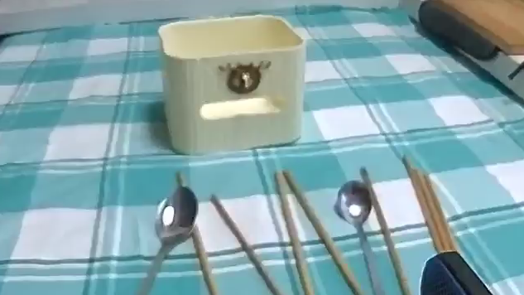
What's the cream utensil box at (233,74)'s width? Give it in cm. 15.7 cm
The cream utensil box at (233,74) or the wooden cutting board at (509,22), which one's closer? The cream utensil box
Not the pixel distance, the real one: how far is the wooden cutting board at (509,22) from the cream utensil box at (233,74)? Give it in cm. 55.7 cm
